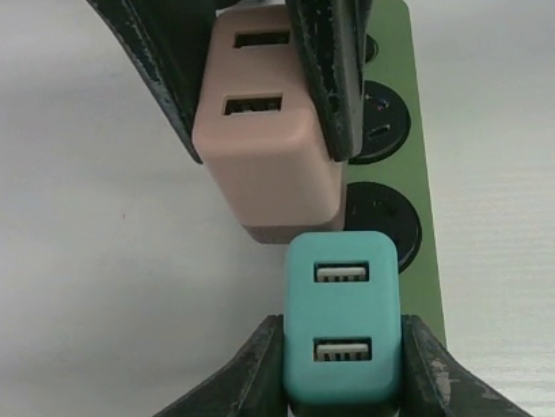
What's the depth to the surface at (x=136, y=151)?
Roughly 26.1 cm
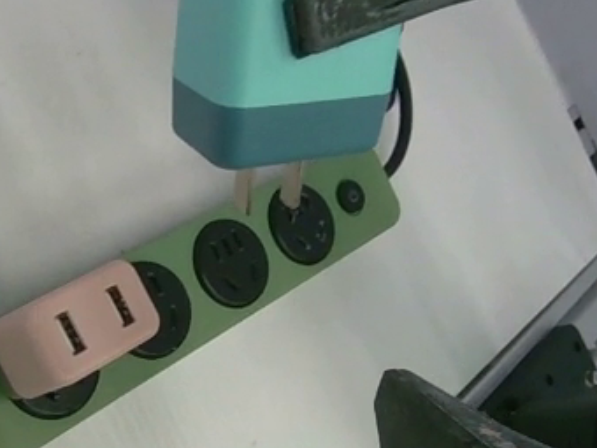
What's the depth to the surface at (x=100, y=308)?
Roughly 21.2 cm
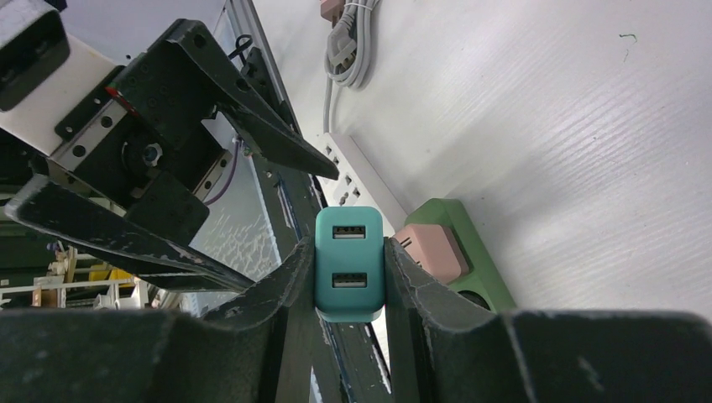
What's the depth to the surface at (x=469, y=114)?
Roughly 30.1 cm
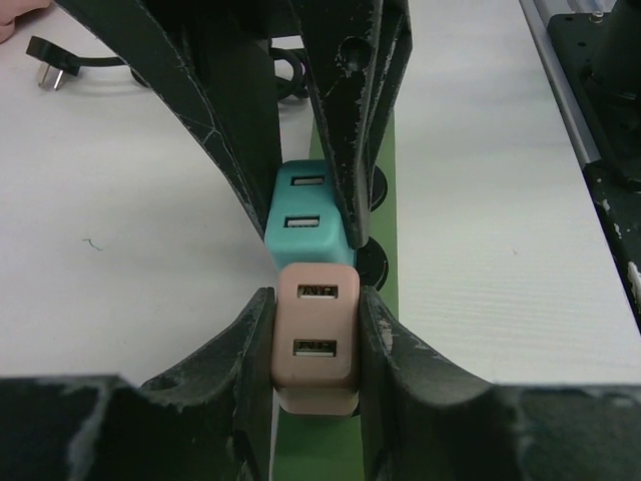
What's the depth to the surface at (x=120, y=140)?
Roughly 33.0 cm
